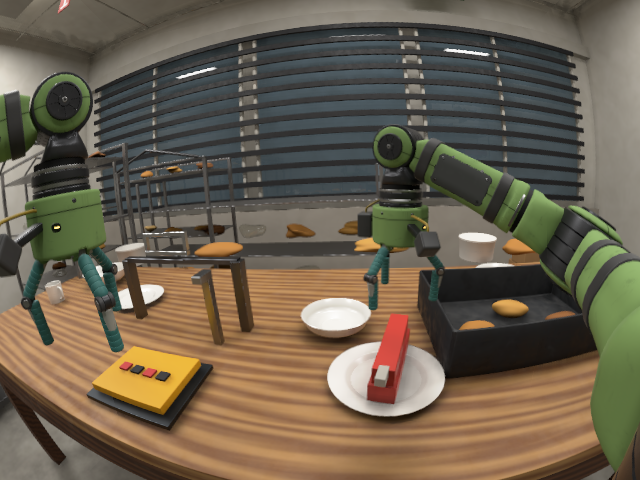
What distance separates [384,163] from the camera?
0.379 metres

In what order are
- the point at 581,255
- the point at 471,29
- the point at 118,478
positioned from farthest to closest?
the point at 471,29, the point at 118,478, the point at 581,255

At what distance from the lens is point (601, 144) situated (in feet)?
8.902

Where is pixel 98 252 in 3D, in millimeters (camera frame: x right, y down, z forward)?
(-242, 14, 252)

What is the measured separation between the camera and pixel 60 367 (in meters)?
0.537

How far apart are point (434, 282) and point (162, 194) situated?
4.186m

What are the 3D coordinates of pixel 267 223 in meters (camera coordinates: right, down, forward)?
(-0.675, -0.212, 3.678)

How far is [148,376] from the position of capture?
514mm

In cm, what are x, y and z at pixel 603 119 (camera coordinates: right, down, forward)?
(421.5, -179.2, 254.4)

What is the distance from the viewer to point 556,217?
24.3 centimetres

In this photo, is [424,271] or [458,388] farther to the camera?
[424,271]

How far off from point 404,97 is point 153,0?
153.48 inches

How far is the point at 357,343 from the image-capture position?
73.4cm

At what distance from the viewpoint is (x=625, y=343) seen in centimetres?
6.7

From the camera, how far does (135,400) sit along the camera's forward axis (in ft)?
1.444

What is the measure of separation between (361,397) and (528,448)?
347 mm

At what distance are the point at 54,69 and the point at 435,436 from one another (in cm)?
613.5

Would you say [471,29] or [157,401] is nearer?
[157,401]

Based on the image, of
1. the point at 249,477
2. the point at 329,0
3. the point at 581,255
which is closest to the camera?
the point at 581,255

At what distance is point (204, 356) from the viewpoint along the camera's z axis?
2.246 ft

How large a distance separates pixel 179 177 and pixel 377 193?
2.815m

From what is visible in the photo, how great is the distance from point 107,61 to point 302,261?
500.0cm

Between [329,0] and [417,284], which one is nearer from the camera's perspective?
[417,284]
